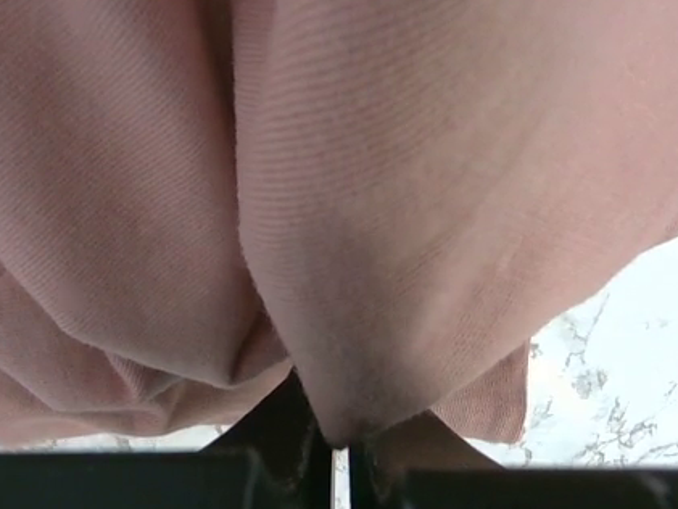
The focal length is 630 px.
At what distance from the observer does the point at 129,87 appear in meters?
0.084

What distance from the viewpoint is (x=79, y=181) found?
0.087 meters

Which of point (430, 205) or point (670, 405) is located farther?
point (670, 405)

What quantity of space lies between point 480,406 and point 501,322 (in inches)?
2.85

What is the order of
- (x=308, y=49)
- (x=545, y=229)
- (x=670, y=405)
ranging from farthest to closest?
(x=670, y=405), (x=545, y=229), (x=308, y=49)

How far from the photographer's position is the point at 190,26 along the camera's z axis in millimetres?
85

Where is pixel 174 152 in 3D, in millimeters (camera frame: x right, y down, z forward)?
(-23, -14, 89)

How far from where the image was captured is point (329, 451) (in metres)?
0.077

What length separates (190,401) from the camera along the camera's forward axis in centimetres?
14.8

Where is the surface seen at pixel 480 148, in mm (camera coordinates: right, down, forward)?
(18, -13, 80)

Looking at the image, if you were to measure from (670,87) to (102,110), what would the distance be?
86 millimetres

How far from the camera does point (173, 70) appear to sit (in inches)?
3.32

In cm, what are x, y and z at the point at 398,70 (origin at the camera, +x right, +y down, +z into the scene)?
(0.7, -2.0, 6.9)

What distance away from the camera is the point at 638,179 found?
0.340ft

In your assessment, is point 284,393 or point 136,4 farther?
point 284,393

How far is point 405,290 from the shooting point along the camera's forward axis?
0.084m

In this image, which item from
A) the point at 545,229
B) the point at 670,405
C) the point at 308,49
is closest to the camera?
the point at 308,49

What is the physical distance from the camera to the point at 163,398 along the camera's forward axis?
0.133 metres

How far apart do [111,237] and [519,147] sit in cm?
5.8

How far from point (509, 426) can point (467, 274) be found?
97 millimetres

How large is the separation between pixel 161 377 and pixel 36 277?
0.120ft

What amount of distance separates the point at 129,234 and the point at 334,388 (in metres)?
0.037

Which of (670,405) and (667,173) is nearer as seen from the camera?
(667,173)
